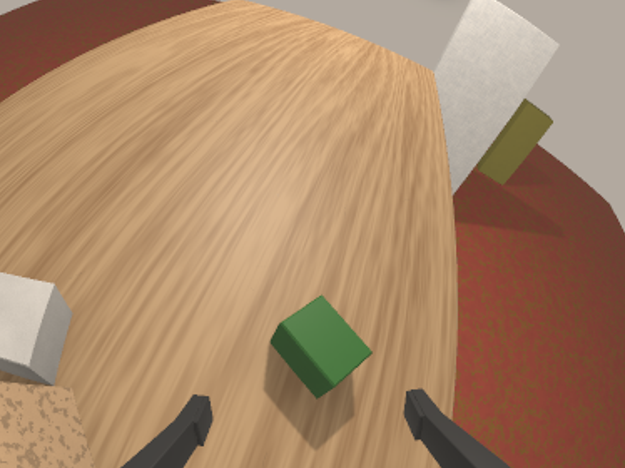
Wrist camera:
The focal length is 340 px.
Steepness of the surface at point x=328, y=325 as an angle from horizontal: 0°
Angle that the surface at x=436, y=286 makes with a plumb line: 90°
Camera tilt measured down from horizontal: 46°
